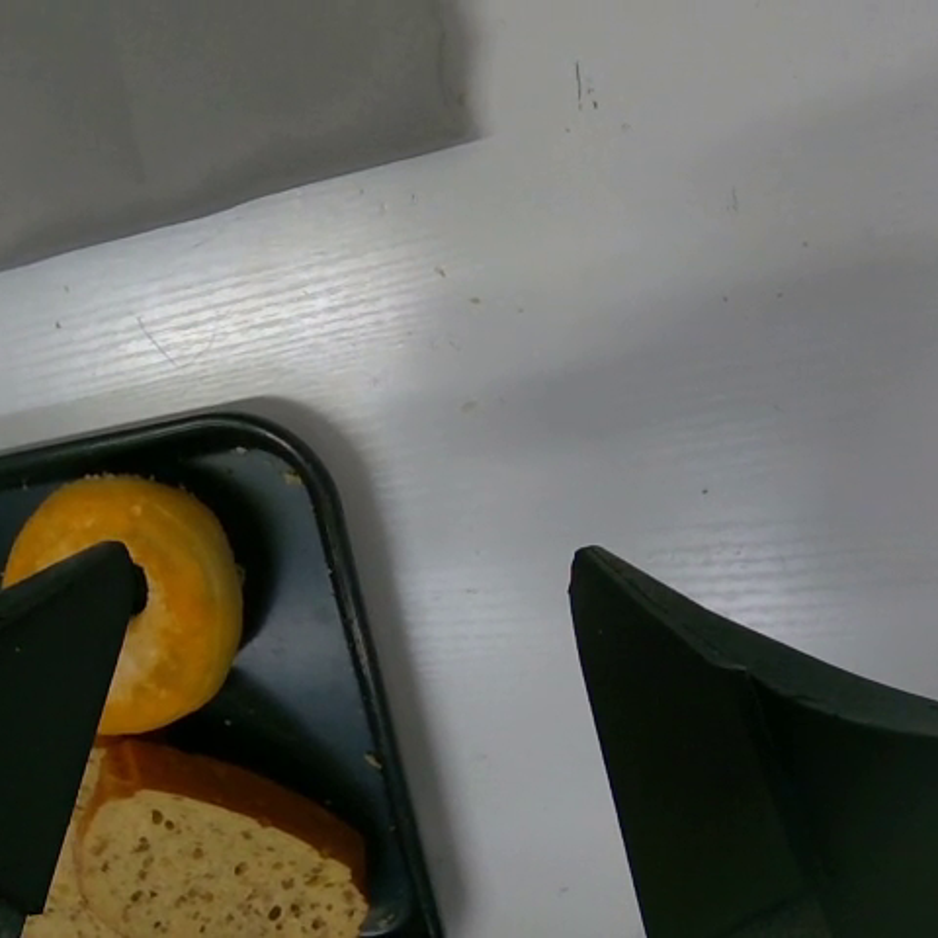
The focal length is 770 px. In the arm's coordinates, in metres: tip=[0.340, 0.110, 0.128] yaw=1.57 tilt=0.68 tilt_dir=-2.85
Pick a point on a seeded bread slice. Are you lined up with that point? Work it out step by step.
Seeded bread slice: at (192, 849)
Going straight down, the gripper lands at: (437, 446)
Error right in the image ≈ -0.078 m
Error up in the image ≈ -0.141 m
Image right, in the arm's axes = (cos(yaw), sin(yaw)) = (cos(1.57), sin(1.57)) = (0.001, 1.000)
Image up, in the arm's axes = (-sin(yaw), cos(yaw)) = (-1.000, 0.001)
Move = error right × image right + error up × image up = -0.078 × (0.001, 1.000) + (-0.141) × (-1.000, 0.001) = (0.141, -0.078) m
Target = tip + move = (0.340, 0.110) + (0.141, -0.078) = (0.481, 0.032) m
Distance to move = √(0.141² + (-0.078)²) = 0.161 m
Lined up (within 0.02 m)? 0.161 ≥ 0.02, so no
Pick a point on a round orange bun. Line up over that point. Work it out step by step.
Round orange bun: at (178, 649)
Going straight down, the gripper lands at: (437, 446)
Error right in the image ≈ -0.078 m
Error up in the image ≈ -0.064 m
Image right, in the arm's axes = (cos(yaw), sin(yaw)) = (cos(1.57), sin(1.57)) = (0.001, 1.000)
Image up, in the arm's axes = (-sin(yaw), cos(yaw)) = (-1.000, 0.001)
Move = error right × image right + error up × image up = -0.078 × (0.001, 1.000) + (-0.064) × (-1.000, 0.001) = (0.064, -0.078) m
Target = tip + move = (0.340, 0.110) + (0.064, -0.078) = (0.404, 0.032) m
Distance to move = √(0.064² + (-0.078)²) = 0.101 m
Lined up to begin with (within 0.02 m)? 0.101 ≥ 0.02, so no
